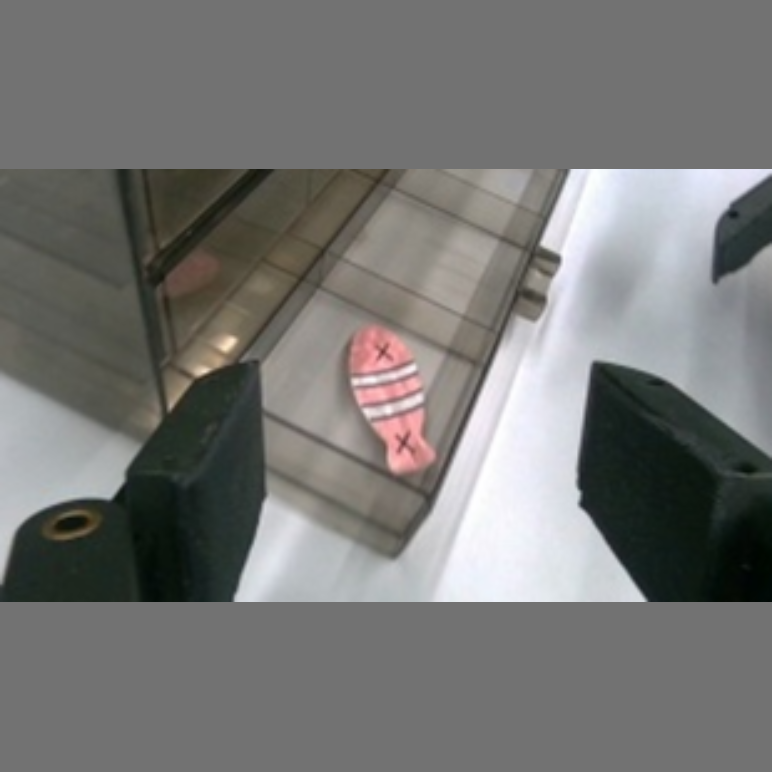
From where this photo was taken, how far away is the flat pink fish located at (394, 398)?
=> 198 millimeters
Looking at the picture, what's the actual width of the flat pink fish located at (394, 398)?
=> 22 millimeters
